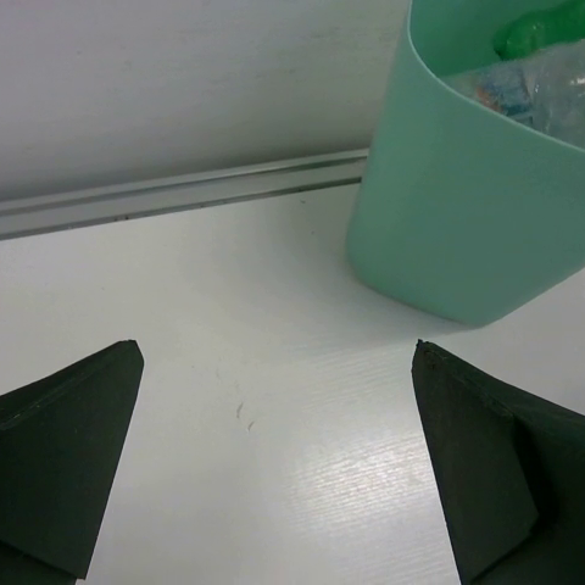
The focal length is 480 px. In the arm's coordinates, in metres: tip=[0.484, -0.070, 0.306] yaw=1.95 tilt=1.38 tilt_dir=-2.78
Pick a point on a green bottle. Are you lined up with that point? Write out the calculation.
Green bottle: at (572, 21)
Spot straight below the gripper: (256, 480)
Error right in the image ≈ 0.227 m
Error up in the image ≈ 0.296 m
Image right, in the arm's axes = (cos(yaw), sin(yaw)) = (cos(1.95), sin(1.95)) = (-0.370, 0.929)
Image up, in the arm's axes = (-sin(yaw), cos(yaw)) = (-0.929, -0.370)
Move = error right × image right + error up × image up = 0.227 × (-0.370, 0.929) + 0.296 × (-0.929, -0.370) = (-0.359, 0.101) m
Target = tip + move = (0.484, -0.070) + (-0.359, 0.101) = (0.125, 0.031) m
Distance to move = √((-0.359)² + 0.101²) = 0.373 m
Lined up (within 0.02 m)? 0.373 ≥ 0.02, so no
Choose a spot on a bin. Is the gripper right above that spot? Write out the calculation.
Bin: at (479, 212)
Spot straight below the gripper: (256, 480)
Error right in the image ≈ 0.139 m
Error up in the image ≈ 0.140 m
Image right, in the arm's axes = (cos(yaw), sin(yaw)) = (cos(1.95), sin(1.95)) = (-0.370, 0.929)
Image up, in the arm's axes = (-sin(yaw), cos(yaw)) = (-0.929, -0.370)
Move = error right × image right + error up × image up = 0.139 × (-0.370, 0.929) + 0.140 × (-0.929, -0.370) = (-0.181, 0.077) m
Target = tip + move = (0.484, -0.070) + (-0.181, 0.077) = (0.303, 0.007) m
Distance to move = √((-0.181)² + 0.077²) = 0.197 m
Lined up (within 0.02 m)? 0.197 ≥ 0.02, so no
